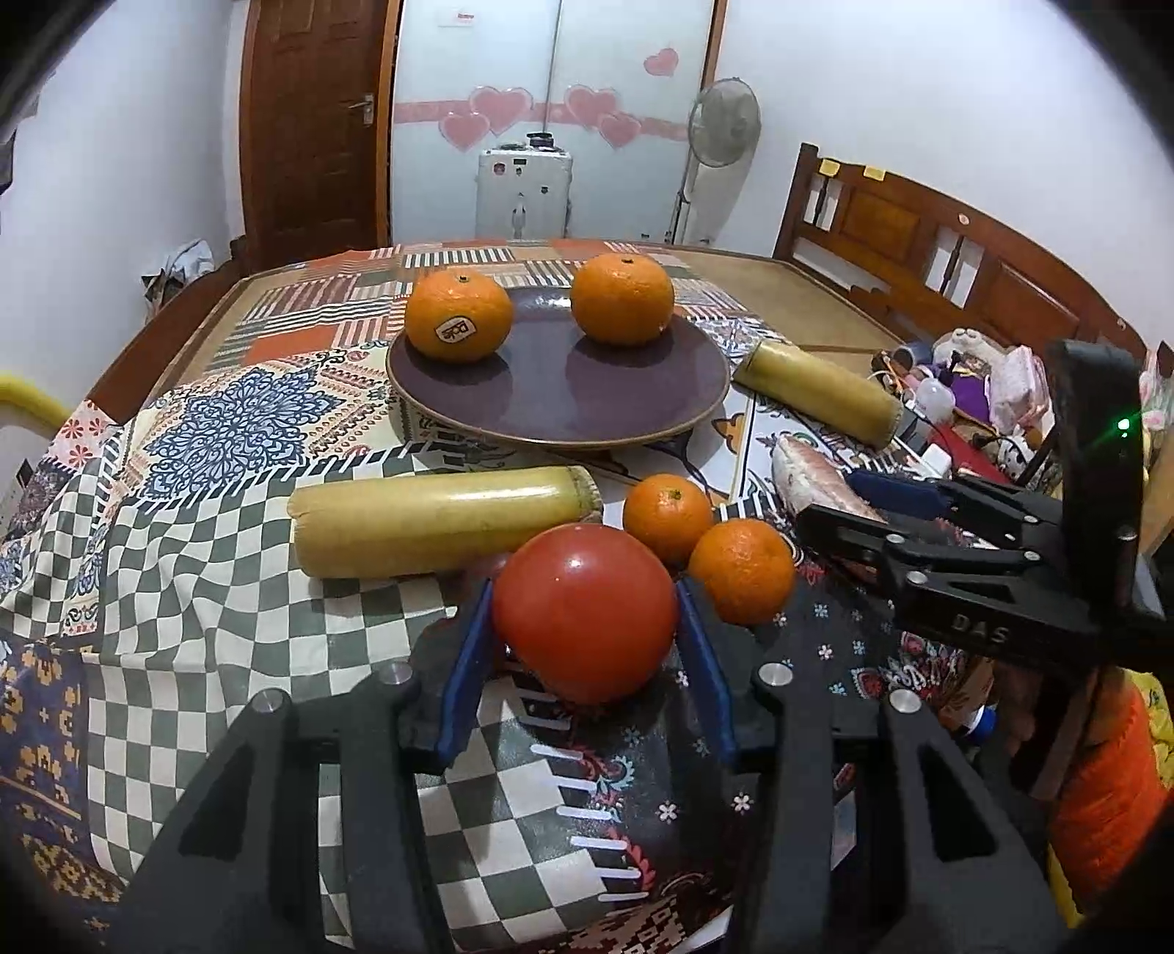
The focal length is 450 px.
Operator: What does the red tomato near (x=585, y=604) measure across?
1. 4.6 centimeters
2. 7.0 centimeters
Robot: 1
